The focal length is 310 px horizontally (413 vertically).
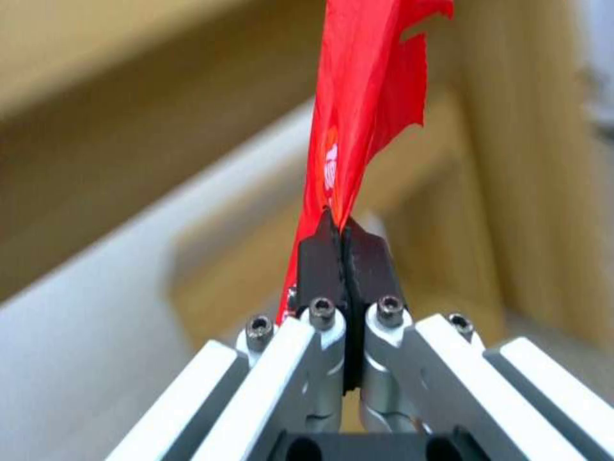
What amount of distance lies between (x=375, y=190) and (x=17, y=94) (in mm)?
459

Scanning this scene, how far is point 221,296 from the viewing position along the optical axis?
0.465 m

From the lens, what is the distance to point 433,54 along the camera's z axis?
0.679 m

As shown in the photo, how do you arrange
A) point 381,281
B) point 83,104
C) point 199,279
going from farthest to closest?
1. point 199,279
2. point 83,104
3. point 381,281

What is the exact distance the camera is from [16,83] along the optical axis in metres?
0.237

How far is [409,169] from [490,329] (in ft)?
1.244

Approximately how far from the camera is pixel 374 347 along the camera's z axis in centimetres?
9.3

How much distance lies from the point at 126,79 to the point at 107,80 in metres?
0.021

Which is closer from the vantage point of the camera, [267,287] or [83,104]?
[83,104]

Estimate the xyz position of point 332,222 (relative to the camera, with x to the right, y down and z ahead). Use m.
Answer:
(0.011, -0.001, 0.137)

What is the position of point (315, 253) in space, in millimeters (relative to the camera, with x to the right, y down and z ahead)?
(3, 8, 120)

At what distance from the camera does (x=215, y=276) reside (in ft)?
1.512

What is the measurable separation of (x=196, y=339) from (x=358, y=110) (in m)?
0.404

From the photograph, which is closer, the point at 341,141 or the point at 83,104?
the point at 341,141

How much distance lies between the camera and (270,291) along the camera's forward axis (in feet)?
1.604

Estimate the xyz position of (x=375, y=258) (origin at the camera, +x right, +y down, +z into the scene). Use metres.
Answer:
(0.026, 0.009, 0.118)

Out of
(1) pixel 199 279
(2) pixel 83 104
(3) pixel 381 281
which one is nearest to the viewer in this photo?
(3) pixel 381 281

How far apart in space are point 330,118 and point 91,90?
0.862ft

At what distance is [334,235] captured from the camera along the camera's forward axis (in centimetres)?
13.0

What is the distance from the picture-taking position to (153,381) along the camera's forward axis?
2.940 ft

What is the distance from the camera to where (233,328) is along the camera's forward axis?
0.470 meters

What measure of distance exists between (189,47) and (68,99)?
0.397 feet

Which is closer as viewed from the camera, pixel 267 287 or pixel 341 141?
pixel 341 141
